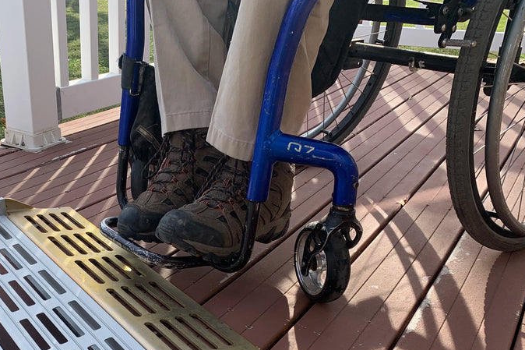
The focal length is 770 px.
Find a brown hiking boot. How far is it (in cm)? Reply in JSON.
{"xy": [228, 213], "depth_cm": 120.8}
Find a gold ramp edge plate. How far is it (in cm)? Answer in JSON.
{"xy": [168, 322], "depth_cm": 122.1}
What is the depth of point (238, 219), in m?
1.215
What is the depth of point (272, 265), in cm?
140.4
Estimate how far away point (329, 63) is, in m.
1.311
